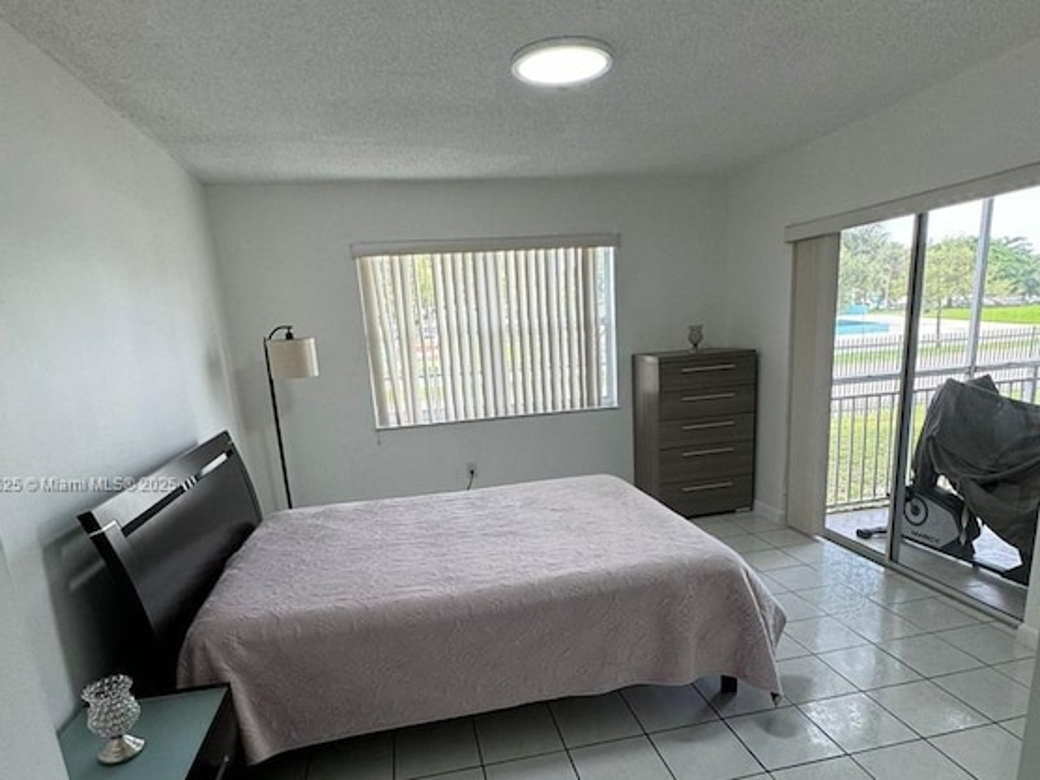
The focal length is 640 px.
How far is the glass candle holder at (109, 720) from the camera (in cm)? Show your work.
Edges: (101, 678), (127, 762)
Real span: about 22.0 cm
Span in the image = sqrt((127 - 101)^2 + (762 - 678)^2) = 88 px
Distance = focal length * real span / span in the image = 640 * 22.0 / 88 = 160.0 cm
